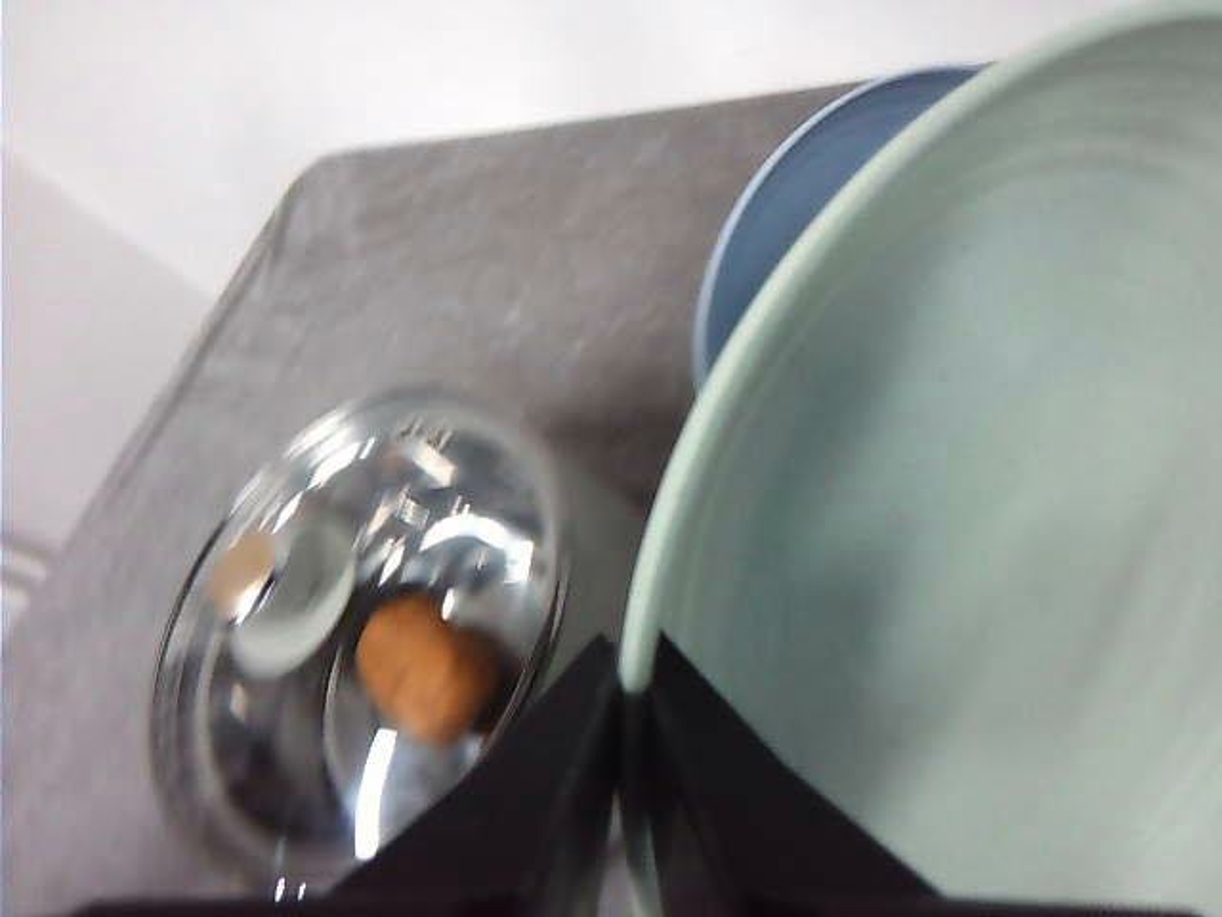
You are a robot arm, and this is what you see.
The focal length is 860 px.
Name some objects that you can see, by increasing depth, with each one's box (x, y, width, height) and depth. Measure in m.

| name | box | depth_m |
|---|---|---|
| blue plate | [693, 67, 287, 321] | 0.332 |
| stainless steel pot | [151, 392, 491, 508] | 0.440 |

